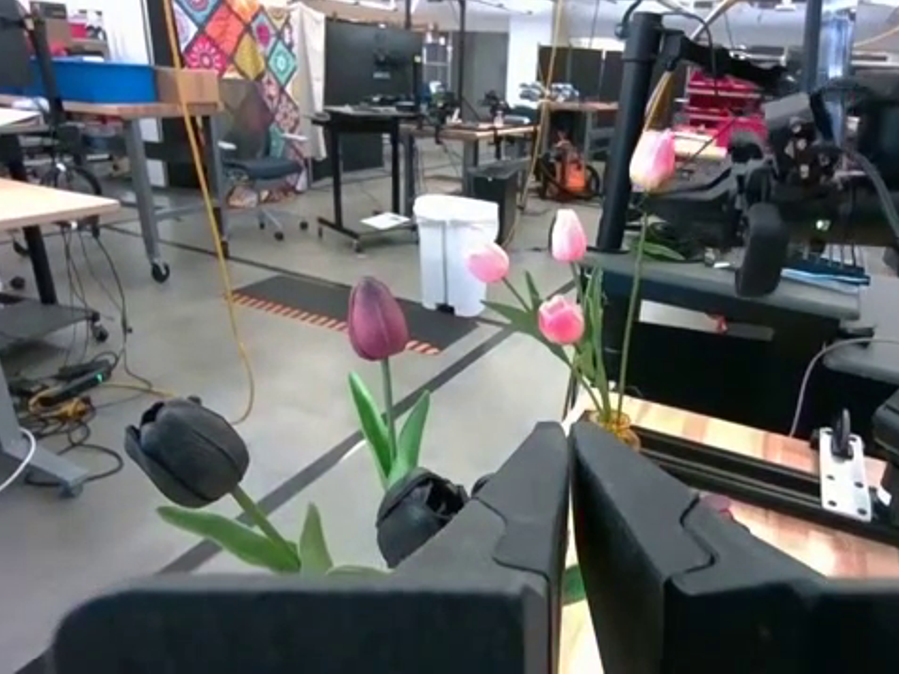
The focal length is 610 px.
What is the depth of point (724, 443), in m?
0.794
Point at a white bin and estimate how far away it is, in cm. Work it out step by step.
Location: (457, 221)
Opposite edges: (440, 306), (459, 197)
Apparent size = √((459 − 440)² + (306 − 197)²) = 111 px
Real size ≈ 63.9 cm
Distance = focal length × real size / apparent size = 610 × 63.9 / 111 = 351.2 cm
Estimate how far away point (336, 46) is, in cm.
420.9
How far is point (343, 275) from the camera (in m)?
3.982
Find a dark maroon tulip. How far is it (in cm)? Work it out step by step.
Location: (377, 328)
Opposite edges: (360, 279), (386, 357)
Apparent size = √((386 − 360)² + (357 − 279)²) = 82 px
Real size ≈ 4.6 cm
Distance = focal length × real size / apparent size = 610 × 4.6 / 82 = 34.2 cm
